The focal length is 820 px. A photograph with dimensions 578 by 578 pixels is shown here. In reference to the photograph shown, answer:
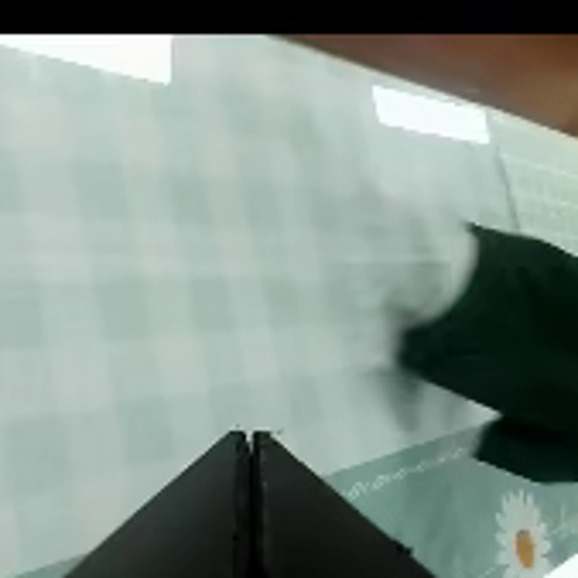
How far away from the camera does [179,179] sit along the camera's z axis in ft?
1.893

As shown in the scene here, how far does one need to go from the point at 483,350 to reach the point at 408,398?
0.317 feet

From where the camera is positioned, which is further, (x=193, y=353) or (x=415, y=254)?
(x=415, y=254)

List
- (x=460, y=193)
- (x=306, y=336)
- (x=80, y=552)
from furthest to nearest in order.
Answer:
(x=460, y=193)
(x=306, y=336)
(x=80, y=552)

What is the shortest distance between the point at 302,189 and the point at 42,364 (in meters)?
0.304

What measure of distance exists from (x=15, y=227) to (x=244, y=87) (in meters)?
0.266

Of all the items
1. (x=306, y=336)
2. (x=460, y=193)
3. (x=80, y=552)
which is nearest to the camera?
(x=80, y=552)

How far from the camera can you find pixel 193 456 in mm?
515

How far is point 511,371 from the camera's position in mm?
638

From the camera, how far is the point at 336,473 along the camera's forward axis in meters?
0.616

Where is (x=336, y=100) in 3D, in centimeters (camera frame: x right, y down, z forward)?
(4.4, -17.2, 76.5)

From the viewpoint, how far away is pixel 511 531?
2.587ft

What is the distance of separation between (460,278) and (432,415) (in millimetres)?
173

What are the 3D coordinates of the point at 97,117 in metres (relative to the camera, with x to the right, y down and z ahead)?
(-0.124, -0.111, 0.536)

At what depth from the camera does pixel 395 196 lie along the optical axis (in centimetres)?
79.7

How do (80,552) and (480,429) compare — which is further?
(480,429)

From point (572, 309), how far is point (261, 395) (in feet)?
0.773

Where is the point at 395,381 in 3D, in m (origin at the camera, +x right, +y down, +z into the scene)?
(0.091, 0.080, 0.708)

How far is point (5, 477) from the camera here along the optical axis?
0.415 m

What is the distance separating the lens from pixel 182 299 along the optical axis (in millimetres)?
547

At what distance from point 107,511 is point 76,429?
0.163 ft

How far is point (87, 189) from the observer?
0.512m

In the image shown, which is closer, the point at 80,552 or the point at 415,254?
the point at 80,552
